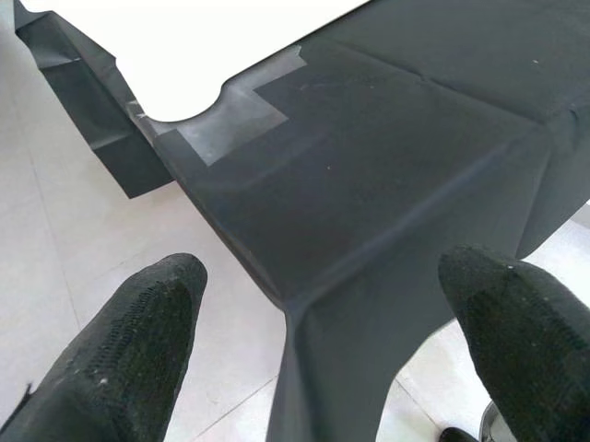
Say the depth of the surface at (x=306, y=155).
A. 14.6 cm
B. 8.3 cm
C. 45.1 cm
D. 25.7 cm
D. 25.7 cm
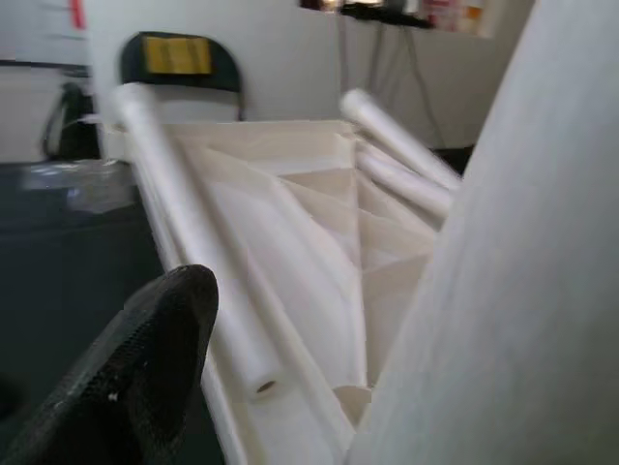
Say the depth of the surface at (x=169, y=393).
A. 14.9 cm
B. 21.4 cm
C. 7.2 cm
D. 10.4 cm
C. 7.2 cm
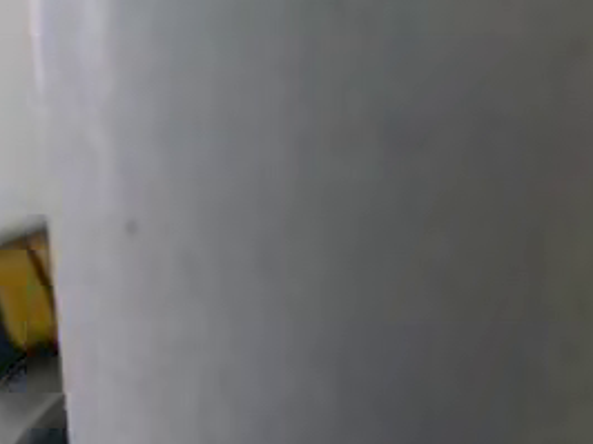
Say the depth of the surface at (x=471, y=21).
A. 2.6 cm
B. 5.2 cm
B. 5.2 cm
